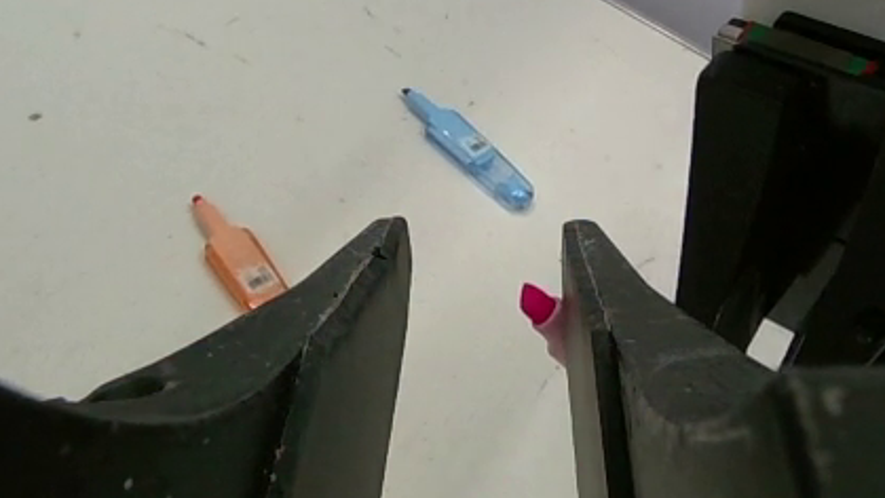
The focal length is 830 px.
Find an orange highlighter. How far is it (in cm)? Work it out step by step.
Pixel: (235, 252)
Opposite edges: (209, 265), (252, 235)
Apparent span = √((252 − 209)² + (265 − 235)²) = 52 px
Actual span ≈ 2.7 cm
Distance from the camera = focal length × actual span / apparent span = 830 × 2.7 / 52 = 43.1 cm
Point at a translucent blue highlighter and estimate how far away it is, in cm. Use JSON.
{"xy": [450, 131], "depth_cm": 53.9}
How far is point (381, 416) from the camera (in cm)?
13.2
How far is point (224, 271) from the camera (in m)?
0.43
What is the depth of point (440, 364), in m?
0.44
